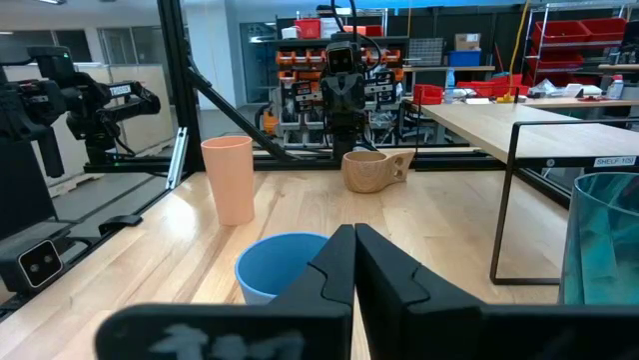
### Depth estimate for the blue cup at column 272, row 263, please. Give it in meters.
0.263 metres.

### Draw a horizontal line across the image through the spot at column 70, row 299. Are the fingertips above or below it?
Above.

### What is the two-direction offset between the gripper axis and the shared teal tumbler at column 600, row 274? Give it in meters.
Right: 0.163 metres, down: 0.068 metres.

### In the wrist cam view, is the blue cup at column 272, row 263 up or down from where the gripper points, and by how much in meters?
Down: 0.099 metres.

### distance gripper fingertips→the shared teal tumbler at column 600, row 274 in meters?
0.190 metres.

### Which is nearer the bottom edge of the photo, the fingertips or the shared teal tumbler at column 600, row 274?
The shared teal tumbler at column 600, row 274.

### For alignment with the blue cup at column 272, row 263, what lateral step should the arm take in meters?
Left: 0.051 metres.

